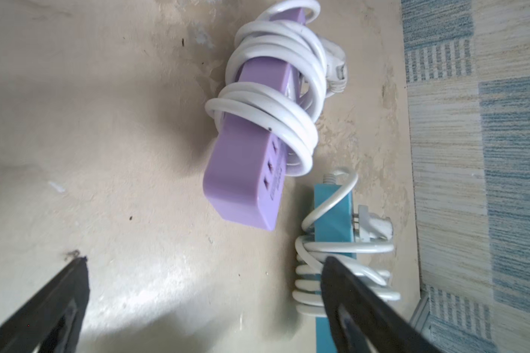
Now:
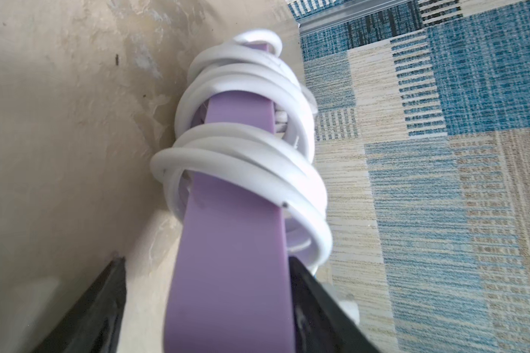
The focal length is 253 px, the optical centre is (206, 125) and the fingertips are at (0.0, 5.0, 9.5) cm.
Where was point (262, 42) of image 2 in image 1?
[295, 8]
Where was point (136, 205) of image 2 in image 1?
[200, 132]
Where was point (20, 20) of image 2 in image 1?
[130, 33]
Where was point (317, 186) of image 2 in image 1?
[302, 122]
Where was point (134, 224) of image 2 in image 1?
[199, 143]
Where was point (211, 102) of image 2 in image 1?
[245, 65]
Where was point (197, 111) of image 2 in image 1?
[238, 72]
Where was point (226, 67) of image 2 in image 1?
[255, 39]
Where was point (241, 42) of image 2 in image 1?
[273, 13]
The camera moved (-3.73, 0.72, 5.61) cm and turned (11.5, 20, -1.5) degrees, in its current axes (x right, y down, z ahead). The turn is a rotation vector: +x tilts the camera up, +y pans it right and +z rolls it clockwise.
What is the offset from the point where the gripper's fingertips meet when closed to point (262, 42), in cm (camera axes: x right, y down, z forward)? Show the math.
Same point in image 1: (295, 8)
Lens distortion: small
With the camera's turn undone = (295, 8) rotated by (-11.5, -20, 1.5) degrees = (202, 71)
Parallax in x = 202 - 262 = -60 px
Pixels from centre = 202 - 206 = -4 px
Depth = (focal length × move right - pixels from centre × move ahead) / parallax = (253 × (-3.73) - (-4) × 5.61) / (-60) = (-943.69 - (-22.44)) / (-60) = -921.25 / (-60) = 15.4 cm
Right of the camera ≈ 3.4 cm
Down from the camera ≈ -4.7 cm
From the fingertips = (right, down, depth) - fingertips = (3.4, -4.7, 15.4) - (0.0, 5.0, 9.5) = (3.4, -9.7, 5.9) cm
Would the fingertips close on that exact spot? no
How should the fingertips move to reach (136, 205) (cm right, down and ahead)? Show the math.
Same point in image 1: (200, 132)
Lens distortion: small
With the camera's turn undone = (200, 132) rotated by (-11.5, -20, 1.5) degrees = (104, 185)
Parallax in x = 104 - 136 = -32 px
Pixels from centre = 104 - 206 = -102 px
Depth = (focal length × move right - pixels from centre × move ahead) / parallax = (253 × (-3.73) - (-102) × 5.61) / (-32) = (-943.69 - (-572.22)) / (-32) = -371.47 / (-32) = 11.6 cm
Right of the camera ≈ -3.2 cm
Down from the camera ≈ 3.5 cm
From the fingertips = (right, down, depth) - fingertips = (-3.2, 3.5, 11.6) - (0.0, 5.0, 9.5) = (-3.2, -1.5, 2.1) cm
Would the fingertips close on that exact spot? no
